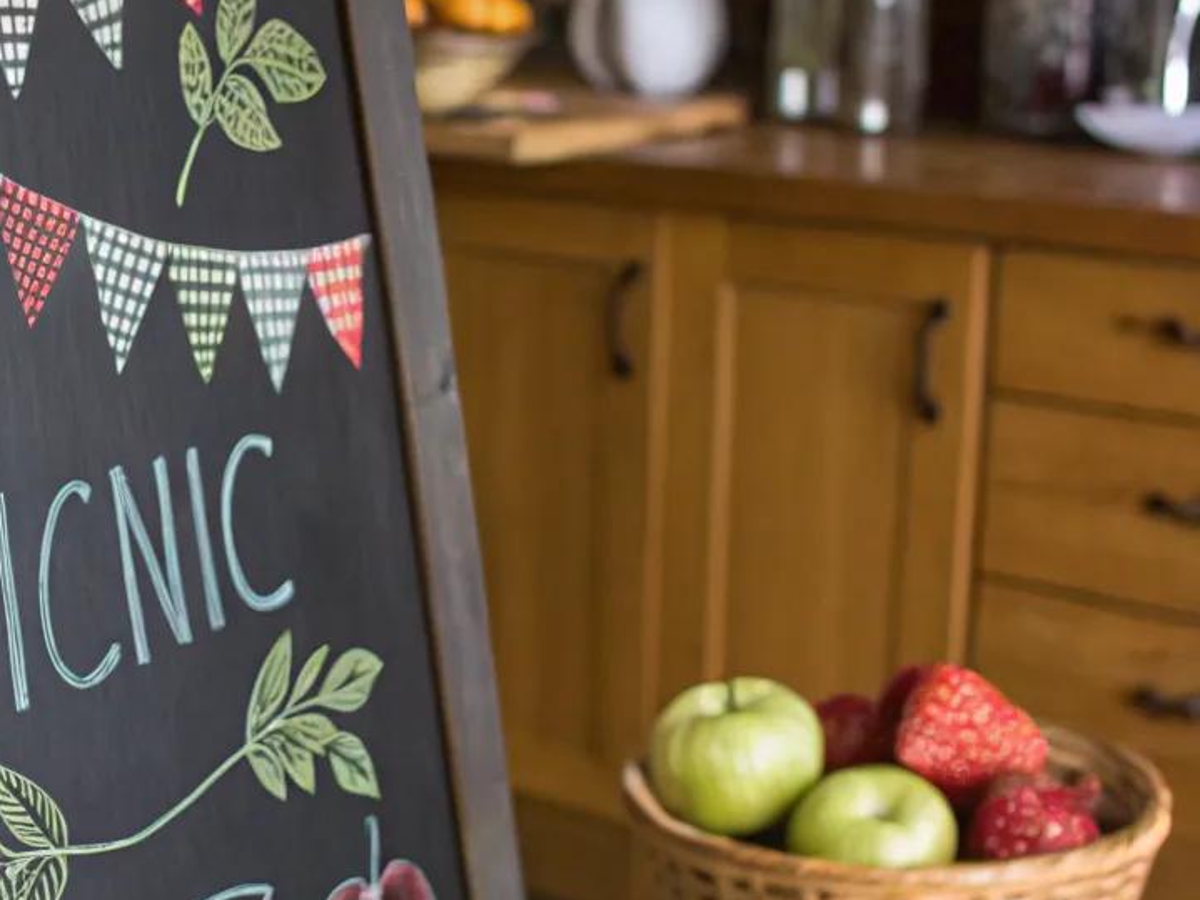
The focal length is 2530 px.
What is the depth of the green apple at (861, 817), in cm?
111.0
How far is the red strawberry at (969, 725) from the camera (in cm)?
115.3
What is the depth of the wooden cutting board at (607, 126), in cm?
305.3
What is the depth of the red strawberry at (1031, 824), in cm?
110.4
